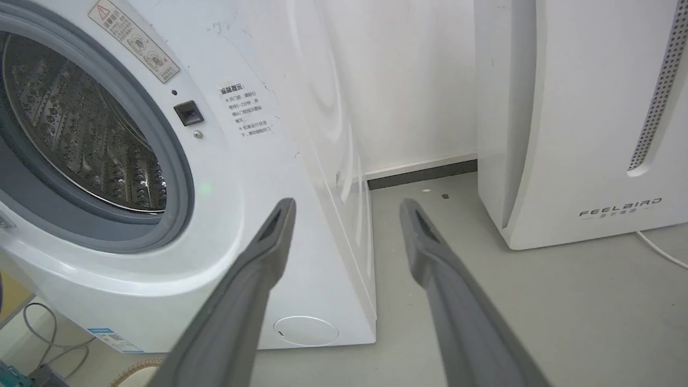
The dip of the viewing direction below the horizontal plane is 34°.
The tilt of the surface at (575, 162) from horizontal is 86°.
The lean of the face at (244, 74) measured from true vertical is 0°.
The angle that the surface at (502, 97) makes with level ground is 90°.
